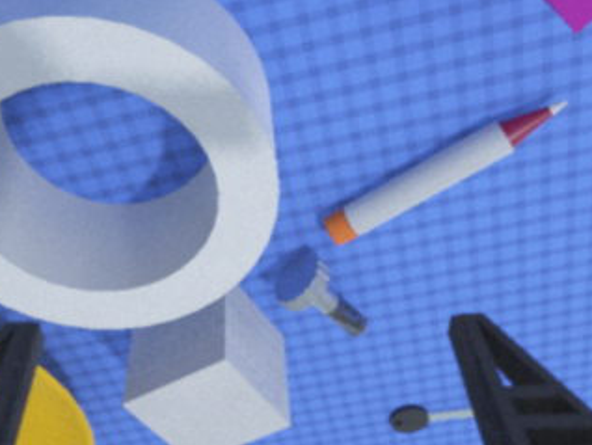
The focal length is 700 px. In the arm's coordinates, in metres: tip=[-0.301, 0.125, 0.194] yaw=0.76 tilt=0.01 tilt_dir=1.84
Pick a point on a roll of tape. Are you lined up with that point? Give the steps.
Roll of tape: pixel (51, 226)
Where the gripper would land: (236, 16)
Error right in the picture ≈ -0.067 m
Error up in the picture ≈ -0.066 m
Picture right, in the arm's axes = (cos(yaw), sin(yaw)) = (cos(0.76), sin(0.76)) = (0.725, 0.689)
Picture up, in the arm's axes = (-sin(yaw), cos(yaw)) = (-0.689, 0.725)
Move = error right × picture right + error up × picture up = -0.067 × (0.725, 0.689) + (-0.066) × (-0.689, 0.725) = (-0.003, -0.094) m
New position = tip + move = (-0.301, 0.125) + (-0.003, -0.094) = (-0.304, 0.031) m
Length of the move = √((-0.003)² + (-0.094)²) = 0.094 m
Lined up (within 0.02 m)? 0.094 ≥ 0.02, so no
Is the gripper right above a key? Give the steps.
Key: pixel (423, 416)
Where the gripper would land: (236, 16)
Error right in the picture ≈ 0.089 m
Error up in the picture ≈ -0.204 m
Picture right, in the arm's axes = (cos(yaw), sin(yaw)) = (cos(0.76), sin(0.76)) = (0.725, 0.689)
Picture up, in the arm's axes = (-sin(yaw), cos(yaw)) = (-0.689, 0.725)
Move = error right × picture right + error up × picture up = 0.089 × (0.725, 0.689) + (-0.204) × (-0.689, 0.725) = (0.205, -0.087) m
New position = tip + move = (-0.301, 0.125) + (0.205, -0.087) = (-0.096, 0.038) m
Length of the move = √(0.205² + (-0.087)²) = 0.223 m
Lined up (within 0.02 m)? 0.223 ≥ 0.02, so no
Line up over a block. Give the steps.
Block: pixel (209, 377)
Where the gripper would land: (236, 16)
Error right in the picture ≈ -0.013 m
Error up in the picture ≈ -0.118 m
Picture right, in the arm's axes = (cos(yaw), sin(yaw)) = (cos(0.76), sin(0.76)) = (0.725, 0.689)
Picture up, in the arm's axes = (-sin(yaw), cos(yaw)) = (-0.689, 0.725)
Move = error right × picture right + error up × picture up = -0.013 × (0.725, 0.689) + (-0.118) × (-0.689, 0.725) = (0.072, -0.095) m
New position = tip + move = (-0.301, 0.125) + (0.072, -0.095) = (-0.229, 0.030) m
Length of the move = √(0.072² + (-0.095)²) = 0.119 m
Lined up to begin with (within 0.02 m)? 0.119 ≥ 0.02, so no
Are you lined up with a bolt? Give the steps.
Bolt: pixel (311, 289)
Where the gripper would land: (236, 16)
Error right in the picture ≈ 0.027 m
Error up in the picture ≈ -0.098 m
Picture right, in the arm's axes = (cos(yaw), sin(yaw)) = (cos(0.76), sin(0.76)) = (0.725, 0.689)
Picture up, in the arm's axes = (-sin(yaw), cos(yaw)) = (-0.689, 0.725)
Move = error right × picture right + error up × picture up = 0.027 × (0.725, 0.689) + (-0.098) × (-0.689, 0.725) = (0.087, -0.052) m
New position = tip + move = (-0.301, 0.125) + (0.087, -0.052) = (-0.214, 0.073) m
Length of the move = √(0.087² + (-0.052)²) = 0.101 m
Lined up (within 0.02 m)? 0.101 ≥ 0.02, so no
